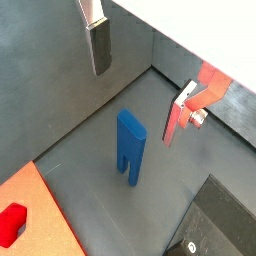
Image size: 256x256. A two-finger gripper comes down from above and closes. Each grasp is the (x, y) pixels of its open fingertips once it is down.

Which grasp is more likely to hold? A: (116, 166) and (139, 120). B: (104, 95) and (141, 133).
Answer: A

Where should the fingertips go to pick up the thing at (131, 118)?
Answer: [[106, 121], [157, 169]]

